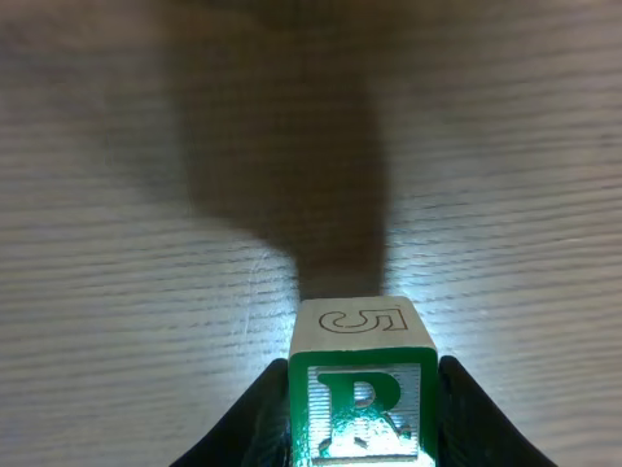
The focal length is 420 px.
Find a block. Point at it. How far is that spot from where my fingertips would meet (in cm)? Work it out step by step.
Where the fingertips would meet: at (351, 383), depth: about 9.5 cm
Block: at (362, 350), depth: about 8.2 cm
Forward = object depth - fingertip depth = 8.2 - 9.5 = -1.3 cm
Right of the fingertips: about 0.2 cm
Down from the fingertips: about -1.1 cm
Straight-line distance = sqrt(forward^2 + right^2 + down^2) = sqrt((-1.3)^2 + 0.2^2 + (-1.1)^2) = 1.7 cm
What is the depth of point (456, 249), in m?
0.129
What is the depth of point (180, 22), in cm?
10.1
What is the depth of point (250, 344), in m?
0.132
